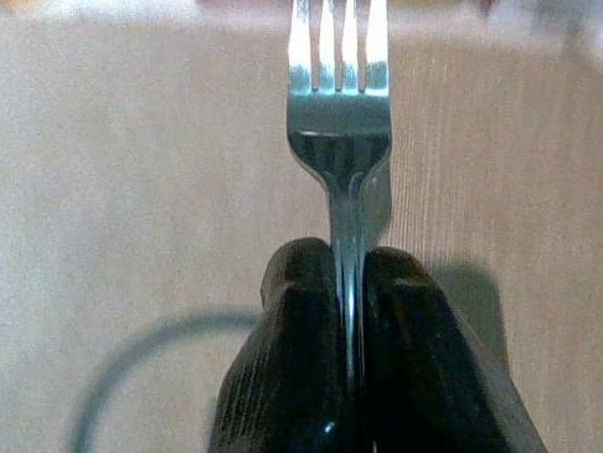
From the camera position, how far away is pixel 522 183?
20.4 cm

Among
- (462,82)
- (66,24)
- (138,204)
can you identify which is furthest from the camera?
(66,24)

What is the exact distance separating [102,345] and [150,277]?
0.03 metres

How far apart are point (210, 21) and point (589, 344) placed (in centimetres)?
25.6

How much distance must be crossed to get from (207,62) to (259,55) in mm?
28

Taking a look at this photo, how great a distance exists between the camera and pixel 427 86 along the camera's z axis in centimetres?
24.8

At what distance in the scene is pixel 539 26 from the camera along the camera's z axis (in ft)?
0.92

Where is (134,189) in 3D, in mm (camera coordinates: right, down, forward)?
(-69, -15, 210)

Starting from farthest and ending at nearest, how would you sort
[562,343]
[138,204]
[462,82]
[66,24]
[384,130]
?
1. [66,24]
2. [462,82]
3. [138,204]
4. [562,343]
5. [384,130]

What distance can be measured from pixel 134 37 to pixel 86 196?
12.4 cm

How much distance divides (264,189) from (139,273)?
2.35 inches

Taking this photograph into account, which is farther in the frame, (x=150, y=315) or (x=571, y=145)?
(x=571, y=145)

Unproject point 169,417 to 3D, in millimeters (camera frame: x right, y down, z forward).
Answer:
(-39, 57, 149)

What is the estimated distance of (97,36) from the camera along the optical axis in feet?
0.95

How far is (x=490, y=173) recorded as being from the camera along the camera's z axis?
20.8cm

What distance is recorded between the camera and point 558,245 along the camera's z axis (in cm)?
18.4

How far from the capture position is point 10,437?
147 mm

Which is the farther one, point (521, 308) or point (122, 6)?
point (122, 6)

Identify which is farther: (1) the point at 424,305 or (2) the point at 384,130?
(2) the point at 384,130

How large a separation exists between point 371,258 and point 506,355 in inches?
3.56

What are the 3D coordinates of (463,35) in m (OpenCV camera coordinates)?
(0.090, -0.106, 0.278)

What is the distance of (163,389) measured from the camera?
0.508 ft

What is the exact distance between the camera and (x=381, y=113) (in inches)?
4.68
